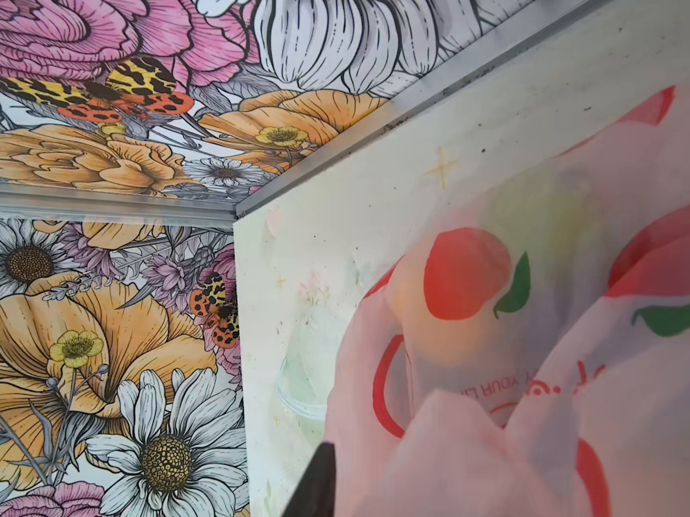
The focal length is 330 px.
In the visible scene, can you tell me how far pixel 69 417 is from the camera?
22.85 inches

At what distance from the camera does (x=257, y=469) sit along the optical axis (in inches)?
24.45

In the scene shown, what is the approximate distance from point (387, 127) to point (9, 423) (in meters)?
0.686

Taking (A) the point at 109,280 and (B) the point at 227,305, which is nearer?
(A) the point at 109,280

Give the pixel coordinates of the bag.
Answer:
[629,368]

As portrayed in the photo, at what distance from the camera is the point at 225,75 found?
31.2 cm

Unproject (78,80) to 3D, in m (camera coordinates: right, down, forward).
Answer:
(-0.228, -0.144, 0.315)

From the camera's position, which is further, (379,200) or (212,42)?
(379,200)

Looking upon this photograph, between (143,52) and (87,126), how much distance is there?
0.166 m

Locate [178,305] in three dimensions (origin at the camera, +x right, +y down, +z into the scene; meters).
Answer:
(-0.327, 0.090, 0.691)

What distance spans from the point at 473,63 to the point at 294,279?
344mm

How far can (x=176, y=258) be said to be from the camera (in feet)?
2.296

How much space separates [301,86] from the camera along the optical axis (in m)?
0.330

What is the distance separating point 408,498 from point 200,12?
292 millimetres

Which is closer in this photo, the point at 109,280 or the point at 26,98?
the point at 26,98

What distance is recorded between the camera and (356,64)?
29.9 cm

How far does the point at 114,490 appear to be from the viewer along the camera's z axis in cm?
60.0

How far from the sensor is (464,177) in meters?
0.265
